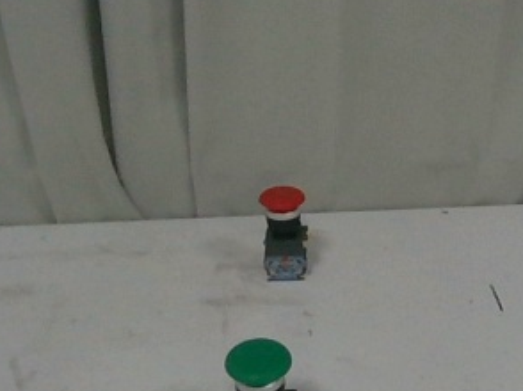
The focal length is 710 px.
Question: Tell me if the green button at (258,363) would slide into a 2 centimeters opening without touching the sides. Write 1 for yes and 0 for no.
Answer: 0

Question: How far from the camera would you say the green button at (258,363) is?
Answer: 40.2 centimeters.

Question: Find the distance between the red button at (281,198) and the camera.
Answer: 58.5 centimeters.

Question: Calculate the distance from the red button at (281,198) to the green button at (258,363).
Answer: 21.3 centimeters.

